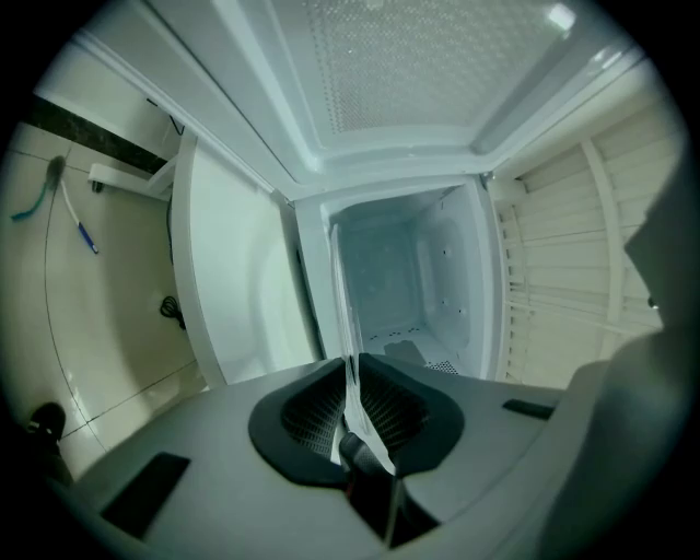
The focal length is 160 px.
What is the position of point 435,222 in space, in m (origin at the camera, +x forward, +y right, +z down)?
(0.272, 0.150, -0.101)

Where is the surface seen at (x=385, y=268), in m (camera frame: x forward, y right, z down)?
(0.416, 0.084, -0.025)

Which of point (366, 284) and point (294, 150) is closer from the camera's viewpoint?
point (294, 150)

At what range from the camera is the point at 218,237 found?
78 mm

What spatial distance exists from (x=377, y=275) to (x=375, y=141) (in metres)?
0.331

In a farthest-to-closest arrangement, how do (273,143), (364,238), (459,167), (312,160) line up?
(364,238) → (459,167) → (312,160) → (273,143)

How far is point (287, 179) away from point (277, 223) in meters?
0.051

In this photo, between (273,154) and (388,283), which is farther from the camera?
(388,283)

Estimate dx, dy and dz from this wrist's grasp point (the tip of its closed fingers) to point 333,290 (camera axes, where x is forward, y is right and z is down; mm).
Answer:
(61, -29, -41)

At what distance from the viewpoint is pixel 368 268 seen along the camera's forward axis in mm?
416

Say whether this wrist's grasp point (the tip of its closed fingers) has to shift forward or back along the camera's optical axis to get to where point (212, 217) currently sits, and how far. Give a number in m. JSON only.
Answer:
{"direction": "back", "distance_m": 0.036}

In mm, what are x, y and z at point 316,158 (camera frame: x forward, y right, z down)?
(106, -27, -90)

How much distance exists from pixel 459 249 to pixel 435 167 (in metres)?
0.130

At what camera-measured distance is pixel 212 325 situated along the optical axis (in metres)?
0.067

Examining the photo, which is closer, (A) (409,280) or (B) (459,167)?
(B) (459,167)

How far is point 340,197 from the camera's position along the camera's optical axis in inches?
6.44

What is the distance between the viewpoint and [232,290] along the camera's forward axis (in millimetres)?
87

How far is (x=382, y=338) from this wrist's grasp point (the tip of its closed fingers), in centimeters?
31.9

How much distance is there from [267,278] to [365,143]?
13.1 cm

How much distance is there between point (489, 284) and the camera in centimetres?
17.1

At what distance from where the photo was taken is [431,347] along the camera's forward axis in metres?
0.321

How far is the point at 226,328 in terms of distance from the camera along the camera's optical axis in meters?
0.077

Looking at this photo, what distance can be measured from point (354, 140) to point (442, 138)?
0.073m

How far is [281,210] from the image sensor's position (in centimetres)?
16.5

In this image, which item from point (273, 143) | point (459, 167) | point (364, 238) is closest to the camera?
point (273, 143)

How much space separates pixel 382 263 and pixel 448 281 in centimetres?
17.6

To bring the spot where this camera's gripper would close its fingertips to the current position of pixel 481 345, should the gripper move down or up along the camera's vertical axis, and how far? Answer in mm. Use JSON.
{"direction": "down", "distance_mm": 38}
